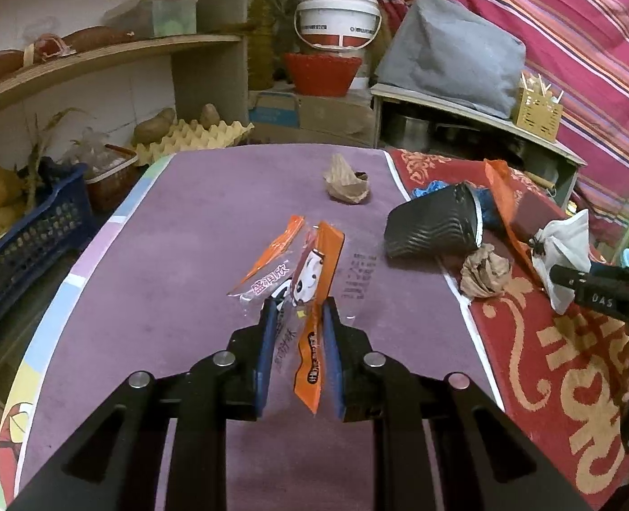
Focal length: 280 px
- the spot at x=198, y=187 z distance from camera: 0.325 m.
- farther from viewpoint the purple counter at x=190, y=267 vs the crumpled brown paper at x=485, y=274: The purple counter.
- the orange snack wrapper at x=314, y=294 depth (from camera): 0.123 m.
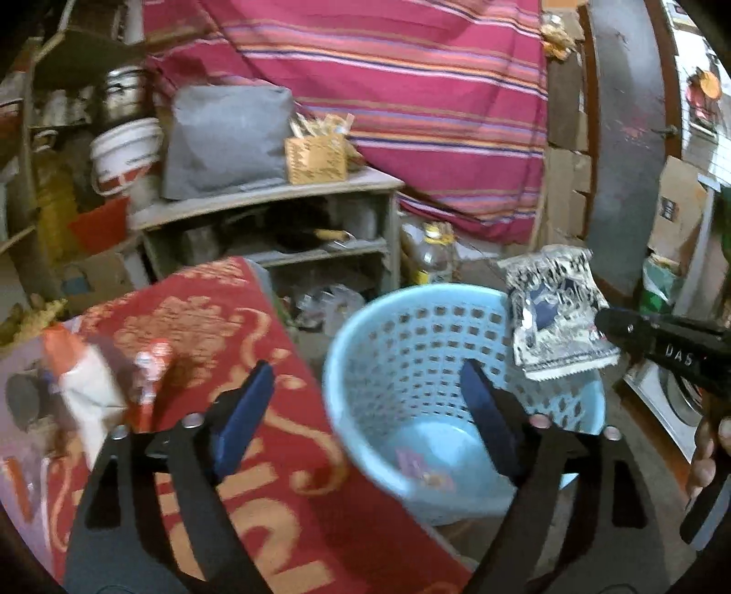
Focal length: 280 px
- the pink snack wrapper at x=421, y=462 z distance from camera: 0.330 m.
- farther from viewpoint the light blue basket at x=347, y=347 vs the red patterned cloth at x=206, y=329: The red patterned cloth.
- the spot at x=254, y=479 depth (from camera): 0.150 m.
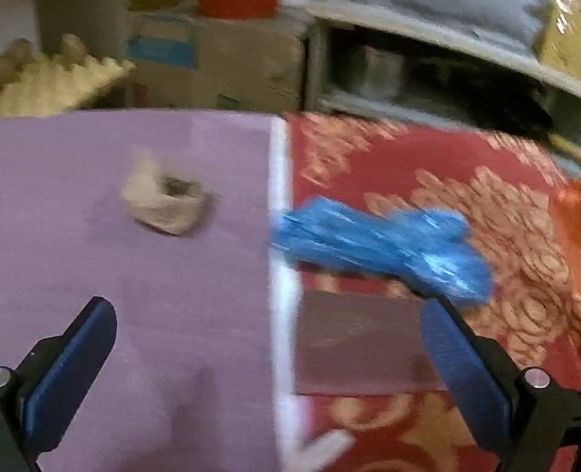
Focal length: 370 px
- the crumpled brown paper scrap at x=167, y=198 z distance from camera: 0.217 m.
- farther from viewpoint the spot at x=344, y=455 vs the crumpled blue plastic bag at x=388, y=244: The crumpled blue plastic bag at x=388, y=244.
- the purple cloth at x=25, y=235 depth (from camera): 0.217 m.
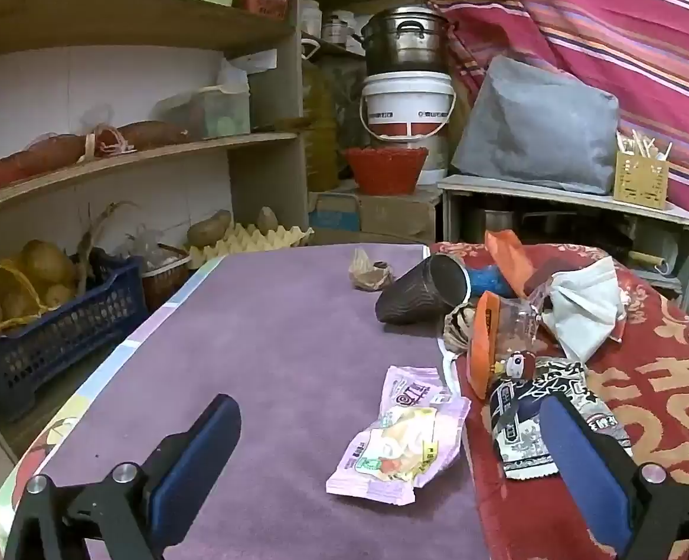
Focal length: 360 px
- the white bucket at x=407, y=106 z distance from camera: 1.022 m.
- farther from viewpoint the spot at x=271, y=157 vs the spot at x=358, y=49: The spot at x=358, y=49.
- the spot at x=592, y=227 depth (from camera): 0.943 m.
